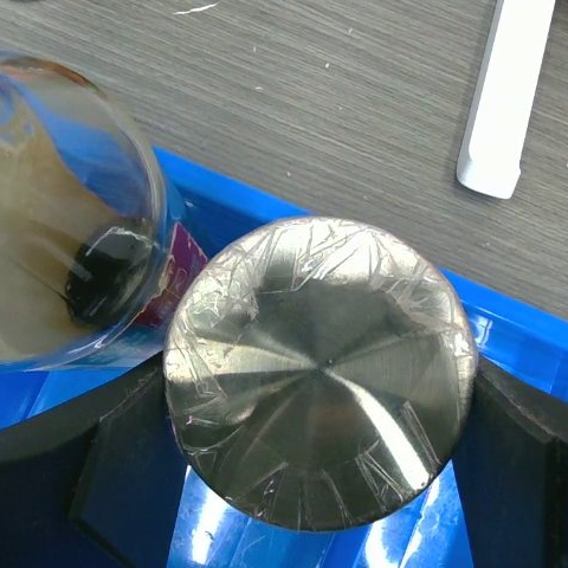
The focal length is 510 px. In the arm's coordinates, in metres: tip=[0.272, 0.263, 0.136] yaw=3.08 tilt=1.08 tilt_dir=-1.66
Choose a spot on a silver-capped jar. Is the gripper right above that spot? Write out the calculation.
Silver-capped jar: pixel (322, 354)
Where the gripper would land: (318, 352)
Offset right in the picture ~ -0.001 m
Offset up in the picture ~ -0.004 m
Picture right, in the arm's axes = (cos(yaw), sin(yaw)) = (cos(3.08), sin(3.08)) = (-0.998, 0.062)
Picture up, in the arm's axes = (-sin(yaw), cos(yaw)) = (-0.062, -0.998)
Move = offset right * picture right + offset up * picture up = -0.001 * (-0.998, 0.062) + (-0.004) * (-0.062, -0.998) = (0.001, 0.004) m
Target = tip + move = (0.272, 0.263) + (0.001, 0.004) = (0.273, 0.267) m
Length of the move = sqrt(0.001**2 + 0.004**2) = 0.004 m
Lined up (within 0.02 m)? 0.004 < 0.02, so yes
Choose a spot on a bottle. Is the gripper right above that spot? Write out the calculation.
Bottle: pixel (19, 257)
Where the gripper would land: (318, 352)
Offset right in the picture ~ -0.056 m
Offset up in the picture ~ 0.011 m
Picture right, in the arm's axes = (cos(yaw), sin(yaw)) = (cos(3.08), sin(3.08)) = (-0.998, 0.062)
Picture up, in the arm's axes = (-sin(yaw), cos(yaw)) = (-0.062, -0.998)
Move = offset right * picture right + offset up * picture up = -0.056 * (-0.998, 0.062) + 0.011 * (-0.062, -0.998) = (0.055, -0.014) m
Target = tip + move = (0.272, 0.263) + (0.055, -0.014) = (0.327, 0.249) m
Length of the move = sqrt(0.055**2 + (-0.014)**2) = 0.057 m
Lined up (within 0.02 m)? 0.057 >= 0.02, so no
